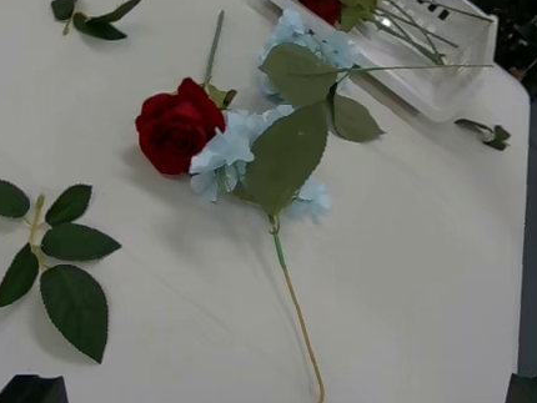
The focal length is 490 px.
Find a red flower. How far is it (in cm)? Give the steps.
Position in the image: (179, 122)
Opposite edges: (143, 154), (212, 101)
Size in the image = √((212 − 143)² + (154 − 101)²) = 87 px
Physical size ≈ 8.0 cm
Depth = focal length × physical size / size in the image = 490 × 8.0 / 87 = 45.1 cm
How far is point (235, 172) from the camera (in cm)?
45.3
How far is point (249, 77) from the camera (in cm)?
63.3
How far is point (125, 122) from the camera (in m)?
0.493
